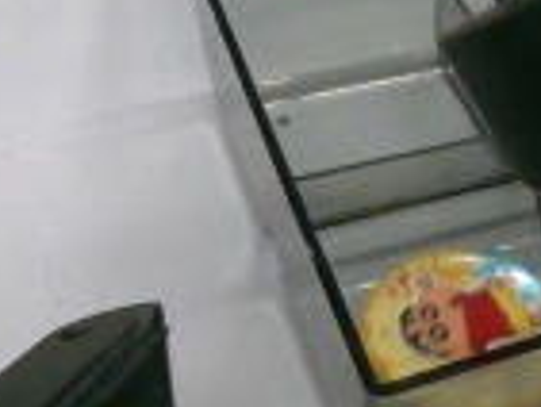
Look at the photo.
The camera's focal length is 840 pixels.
Based on this photo, what's the distance between the point at (282, 97) and the point at (339, 316) in mm? Use a full sentence.

distance from the point at (282, 97) to the point at (339, 316) is roughly 108 millimeters

Based on this photo, what's the distance between the point at (450, 155) and the point at (186, 132) in mm? Use a full sentence.

distance from the point at (450, 155) to the point at (186, 132) is roughly 71 millimeters

Based on this photo, what's the distance between the point at (466, 1) and the point at (343, 332) in mm? Use a full sentence.

distance from the point at (466, 1) to the point at (343, 332) is roughly 131 millimeters

